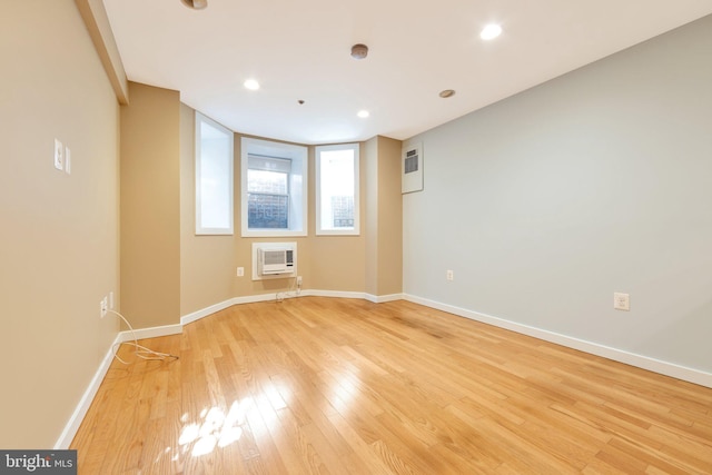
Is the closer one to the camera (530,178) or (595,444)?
(595,444)

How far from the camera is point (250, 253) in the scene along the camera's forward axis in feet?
12.6

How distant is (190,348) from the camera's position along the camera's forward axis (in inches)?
89.4

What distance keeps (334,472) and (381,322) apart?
1947 mm

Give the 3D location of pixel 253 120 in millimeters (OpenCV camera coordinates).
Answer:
(-1226, -1392, 3291)

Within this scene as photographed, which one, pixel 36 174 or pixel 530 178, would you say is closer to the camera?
pixel 36 174

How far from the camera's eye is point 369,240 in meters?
3.99

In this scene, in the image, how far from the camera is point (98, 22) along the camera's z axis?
5.05 feet

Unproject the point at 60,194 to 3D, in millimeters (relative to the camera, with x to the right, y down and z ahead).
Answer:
(-1334, -196, 1247)

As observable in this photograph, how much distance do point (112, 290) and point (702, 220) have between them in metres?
4.11

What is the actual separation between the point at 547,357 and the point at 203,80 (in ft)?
12.0

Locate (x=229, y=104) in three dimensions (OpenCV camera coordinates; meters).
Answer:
(-1.31, -1.38, 2.86)

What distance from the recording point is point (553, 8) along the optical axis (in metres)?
1.65

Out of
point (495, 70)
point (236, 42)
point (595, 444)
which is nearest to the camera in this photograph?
point (595, 444)

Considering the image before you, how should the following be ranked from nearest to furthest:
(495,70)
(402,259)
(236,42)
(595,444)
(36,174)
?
1. (36,174)
2. (595,444)
3. (236,42)
4. (495,70)
5. (402,259)

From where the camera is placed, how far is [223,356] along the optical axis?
2129 millimetres

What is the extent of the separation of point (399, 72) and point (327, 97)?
0.77 meters

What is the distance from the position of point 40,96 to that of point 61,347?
1044 mm

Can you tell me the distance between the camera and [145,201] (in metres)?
2.44

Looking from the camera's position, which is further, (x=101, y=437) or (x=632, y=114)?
(x=632, y=114)

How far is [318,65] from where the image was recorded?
220cm

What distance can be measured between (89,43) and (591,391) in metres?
3.61

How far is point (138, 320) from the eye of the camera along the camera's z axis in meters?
2.43
